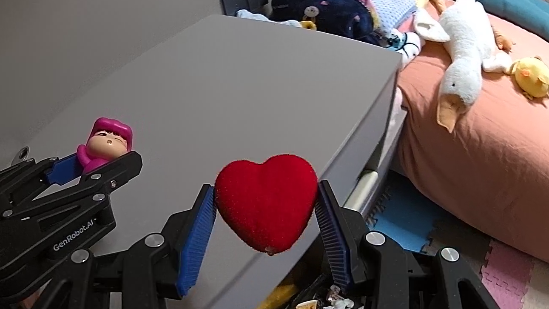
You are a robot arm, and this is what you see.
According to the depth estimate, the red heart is 10.7 centimeters from the camera.
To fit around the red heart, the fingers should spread 4.1 centimeters.
